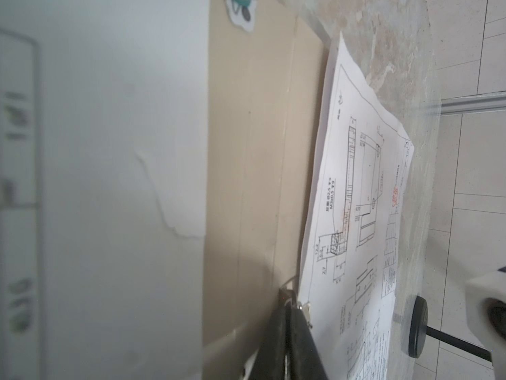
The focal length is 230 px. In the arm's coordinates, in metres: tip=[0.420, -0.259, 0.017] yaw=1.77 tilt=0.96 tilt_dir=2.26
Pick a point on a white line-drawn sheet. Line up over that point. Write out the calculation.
White line-drawn sheet: pixel (365, 148)
Where the gripper would land: (272, 314)
Error right in the picture ≈ 0.089 m
Error up in the picture ≈ 0.073 m
Picture right, in the arm's axes = (cos(yaw), sin(yaw)) = (cos(1.77), sin(1.77)) = (-0.198, 0.980)
Picture up, in the arm's axes = (-sin(yaw), cos(yaw)) = (-0.980, -0.198)
Move = error right × picture right + error up × picture up = 0.089 × (-0.198, 0.980) + 0.073 × (-0.980, -0.198) = (-0.089, 0.073) m
Goal = tip + move = (0.420, -0.259) + (-0.089, 0.073) = (0.331, -0.186) m
Length of the move = √((-0.089)² + 0.073²) = 0.115 m
Lined up before moving (within 0.02 m)? 0.115 ≥ 0.02, so no
